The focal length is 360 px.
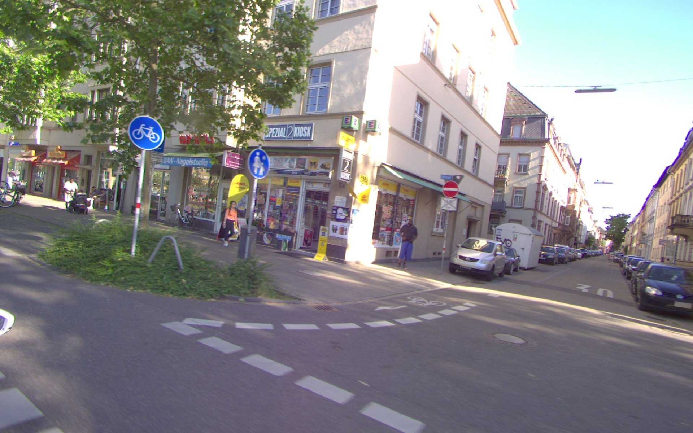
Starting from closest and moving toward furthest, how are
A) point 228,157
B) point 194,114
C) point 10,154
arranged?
point 194,114 < point 228,157 < point 10,154

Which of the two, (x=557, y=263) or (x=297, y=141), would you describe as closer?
(x=297, y=141)

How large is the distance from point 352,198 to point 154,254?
672cm

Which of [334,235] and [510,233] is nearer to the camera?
[334,235]

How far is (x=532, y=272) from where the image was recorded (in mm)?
20387

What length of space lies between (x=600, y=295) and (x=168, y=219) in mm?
18270

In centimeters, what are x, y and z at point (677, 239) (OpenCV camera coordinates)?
(3033, 119, 3277)

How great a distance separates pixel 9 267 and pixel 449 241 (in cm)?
1780

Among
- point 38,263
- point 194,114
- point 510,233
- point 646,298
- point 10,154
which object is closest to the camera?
point 38,263

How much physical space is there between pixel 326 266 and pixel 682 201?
39.8 metres

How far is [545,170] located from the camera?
41009 mm

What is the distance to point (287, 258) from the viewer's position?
1170 cm

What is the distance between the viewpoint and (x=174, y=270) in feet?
21.7

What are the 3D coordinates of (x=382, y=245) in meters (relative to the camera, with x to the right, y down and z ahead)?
(1.36, 0.75, 14.17)

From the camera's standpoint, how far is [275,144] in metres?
14.0

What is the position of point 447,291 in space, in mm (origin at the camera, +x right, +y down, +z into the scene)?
(2775, 1747, 9914)

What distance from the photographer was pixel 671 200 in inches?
1603

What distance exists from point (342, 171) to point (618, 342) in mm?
8149

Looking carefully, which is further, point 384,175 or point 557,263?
point 557,263

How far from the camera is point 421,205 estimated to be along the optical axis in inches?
637

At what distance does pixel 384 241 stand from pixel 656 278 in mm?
9584

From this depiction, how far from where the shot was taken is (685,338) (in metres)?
7.65

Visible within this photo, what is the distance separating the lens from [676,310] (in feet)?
33.9
